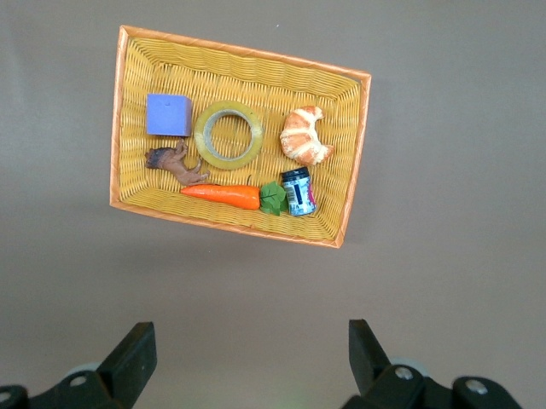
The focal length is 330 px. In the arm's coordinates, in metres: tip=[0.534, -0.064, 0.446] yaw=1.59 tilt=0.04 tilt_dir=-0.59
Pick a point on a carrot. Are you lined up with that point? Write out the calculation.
Carrot: at (243, 196)
Going straight down, the gripper lands at: (272, 204)
Gap right in the image ≈ -0.051 m
Gap up in the image ≈ 0.014 m
Image right, in the arm's axes = (cos(yaw), sin(yaw)) = (cos(1.59), sin(1.59)) = (-0.019, 1.000)
Image up, in the arm's axes = (-sin(yaw), cos(yaw)) = (-1.000, -0.019)
Move = gap right × image right + gap up × image up = -0.051 × (-0.019, 1.000) + 0.014 × (-1.000, -0.019) = (-0.013, -0.051) m
Goal = tip + move = (0.534, -0.064) + (-0.013, -0.051) = (0.521, -0.115) m
Distance to move = √((-0.013)² + (-0.051)²) = 0.053 m
Lined up (within 0.02 m)? 0.053 ≥ 0.02, so no
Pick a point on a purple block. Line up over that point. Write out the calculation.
Purple block: at (167, 111)
Going straight down, the gripper lands at: (272, 204)
Gap right in the image ≈ -0.162 m
Gap up in the image ≈ 0.155 m
Image right, in the arm's axes = (cos(yaw), sin(yaw)) = (cos(1.59), sin(1.59)) = (-0.019, 1.000)
Image up, in the arm's axes = (-sin(yaw), cos(yaw)) = (-1.000, -0.019)
Move = gap right × image right + gap up × image up = -0.162 × (-0.019, 1.000) + 0.155 × (-1.000, -0.019) = (-0.152, -0.165) m
Goal = tip + move = (0.534, -0.064) + (-0.152, -0.165) = (0.382, -0.229) m
Distance to move = √((-0.152)² + (-0.165)²) = 0.224 m
Lined up to begin with (within 0.02 m)? 0.224 ≥ 0.02, so no
